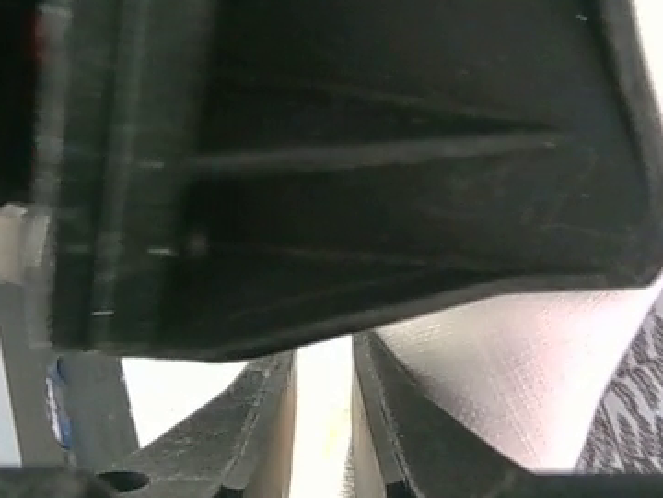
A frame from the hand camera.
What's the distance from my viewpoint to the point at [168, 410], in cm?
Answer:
About 25.6 cm.
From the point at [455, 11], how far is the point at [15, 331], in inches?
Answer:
About 13.5 in.
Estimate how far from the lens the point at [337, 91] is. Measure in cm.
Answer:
About 7.3 cm.
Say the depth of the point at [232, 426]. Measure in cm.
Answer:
About 9.2 cm.
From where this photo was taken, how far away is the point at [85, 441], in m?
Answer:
About 0.308 m.
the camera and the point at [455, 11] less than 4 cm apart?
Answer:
Nope.
